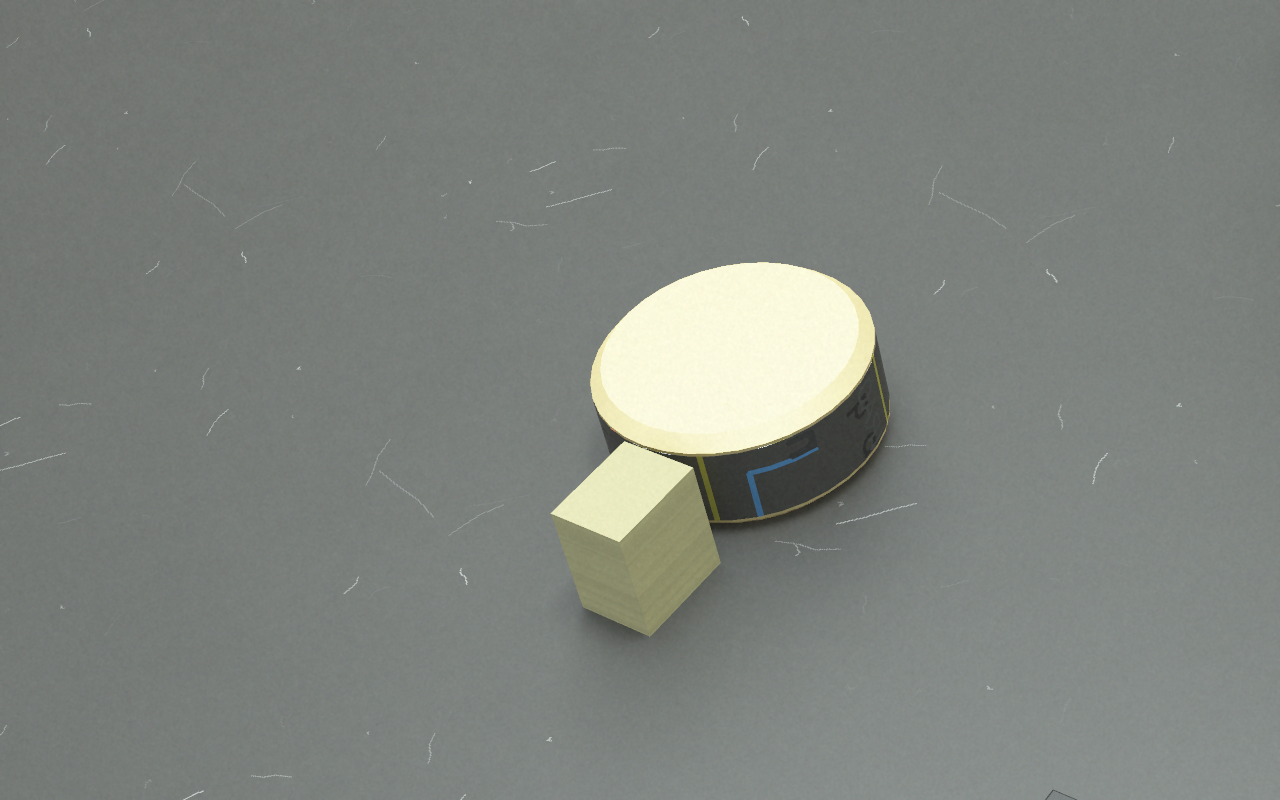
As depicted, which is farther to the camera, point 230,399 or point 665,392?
point 230,399

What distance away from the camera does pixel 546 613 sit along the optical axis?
721 mm

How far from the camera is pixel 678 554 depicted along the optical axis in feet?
2.31

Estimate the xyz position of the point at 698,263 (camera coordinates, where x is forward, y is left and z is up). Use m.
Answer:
(0.831, -0.019, 0.045)

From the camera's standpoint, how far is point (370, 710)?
708mm

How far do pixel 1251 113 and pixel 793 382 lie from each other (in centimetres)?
20.8

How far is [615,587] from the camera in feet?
2.29

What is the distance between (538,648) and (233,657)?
9.4 cm

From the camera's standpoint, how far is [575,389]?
796 millimetres

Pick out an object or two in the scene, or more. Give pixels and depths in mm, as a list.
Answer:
- block [636, 537]: 687 mm

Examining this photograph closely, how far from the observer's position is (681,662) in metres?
0.69

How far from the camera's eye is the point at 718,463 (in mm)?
711

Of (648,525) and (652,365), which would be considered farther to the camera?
(652,365)

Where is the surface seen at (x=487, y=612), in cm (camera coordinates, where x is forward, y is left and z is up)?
(72.7, 4.4, -6.1)

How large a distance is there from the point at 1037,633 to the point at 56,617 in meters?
0.30

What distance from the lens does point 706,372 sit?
2.398 feet

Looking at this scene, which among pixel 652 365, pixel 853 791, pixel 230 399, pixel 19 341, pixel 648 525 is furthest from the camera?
pixel 19 341

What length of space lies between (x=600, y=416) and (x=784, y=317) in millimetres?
62
